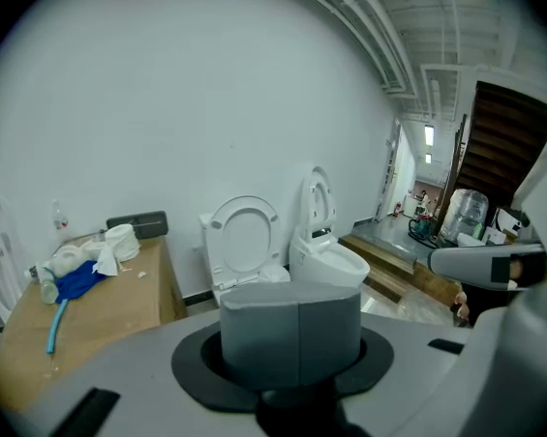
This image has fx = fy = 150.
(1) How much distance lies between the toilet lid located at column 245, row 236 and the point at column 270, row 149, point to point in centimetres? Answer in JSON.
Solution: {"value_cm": 60.0}
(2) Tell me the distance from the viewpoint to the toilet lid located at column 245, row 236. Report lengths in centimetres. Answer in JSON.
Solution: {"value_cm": 65.8}
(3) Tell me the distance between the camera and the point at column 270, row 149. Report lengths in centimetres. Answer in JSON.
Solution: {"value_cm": 91.4}
